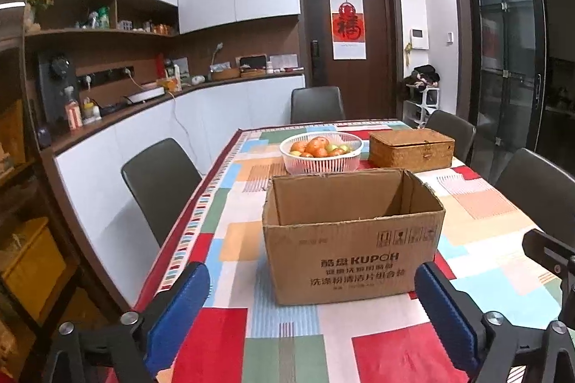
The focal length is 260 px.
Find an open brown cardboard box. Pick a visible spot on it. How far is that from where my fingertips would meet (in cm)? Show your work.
Where the fingertips would meet: at (312, 259), depth ≈ 13.1 cm
Open brown cardboard box: at (349, 241), depth ≈ 31.0 cm
Forward = object depth - fingertip depth = 31.0 - 13.1 = 17.9 cm
Right of the fingertips ≈ 4.5 cm
Down from the fingertips ≈ 2.6 cm
Straight-line distance = √(forward² + right² + down²) = √(17.9² + 4.5² + 2.6²) = 18.6 cm
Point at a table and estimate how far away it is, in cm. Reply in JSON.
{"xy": [298, 361], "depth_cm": 28.8}
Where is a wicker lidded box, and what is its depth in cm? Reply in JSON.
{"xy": [410, 150], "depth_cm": 71.4}
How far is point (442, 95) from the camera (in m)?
2.09
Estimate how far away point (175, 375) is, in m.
0.25
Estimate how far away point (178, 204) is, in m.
0.92
